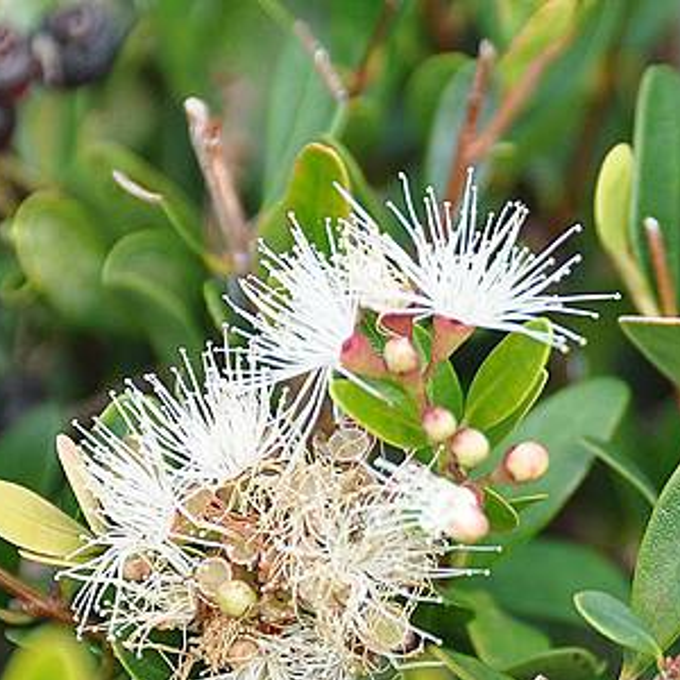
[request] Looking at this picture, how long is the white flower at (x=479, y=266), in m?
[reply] Approx. 0.020 meters
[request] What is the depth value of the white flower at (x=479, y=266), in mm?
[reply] Approx. 207 millimeters
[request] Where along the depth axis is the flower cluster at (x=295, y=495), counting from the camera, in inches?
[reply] Approx. 8.0 inches
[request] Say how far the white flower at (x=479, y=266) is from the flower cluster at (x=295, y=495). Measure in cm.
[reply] Approx. 2.2 centimeters
